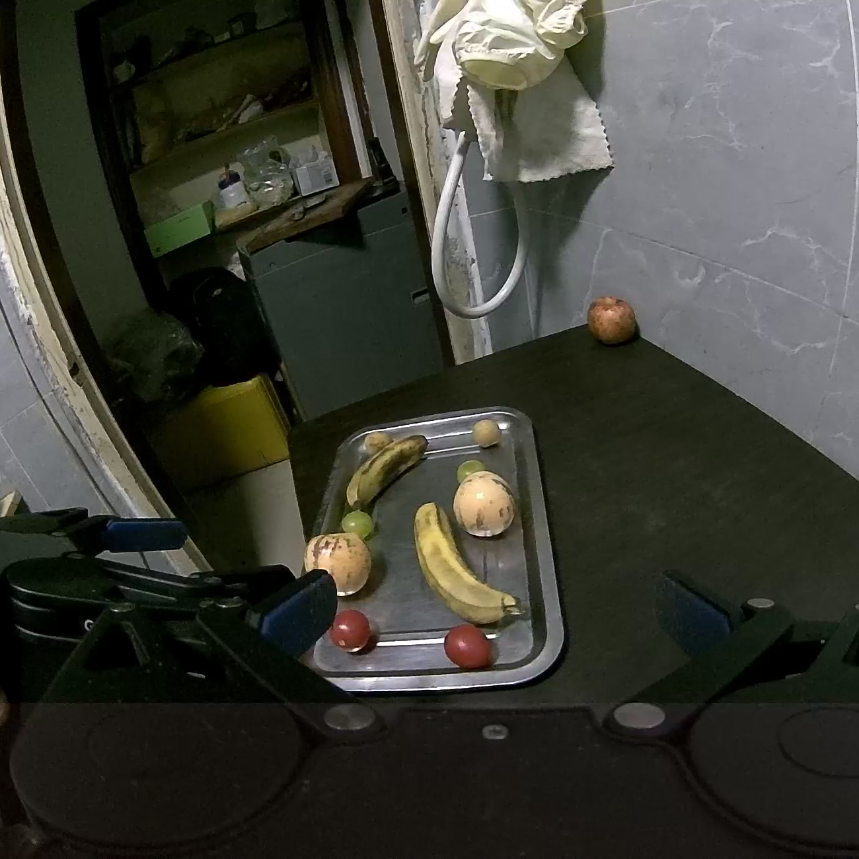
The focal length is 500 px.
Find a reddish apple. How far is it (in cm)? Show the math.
Pixel: (612, 319)
Endpoints: (587, 327), (635, 315)
Apparent size = √((635 − 587)² + (327 − 315)²) = 49 px
Real size ≈ 6.6 cm
Distance from the camera = focal length × real size / apparent size = 500 × 6.6 / 49 = 67.3 cm
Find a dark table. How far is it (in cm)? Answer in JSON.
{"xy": [721, 496], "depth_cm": 41.4}
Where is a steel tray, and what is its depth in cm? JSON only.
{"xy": [550, 595], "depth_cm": 34.9}
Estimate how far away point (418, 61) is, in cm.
57.5
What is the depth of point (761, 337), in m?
0.466
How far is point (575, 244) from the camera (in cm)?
71.8
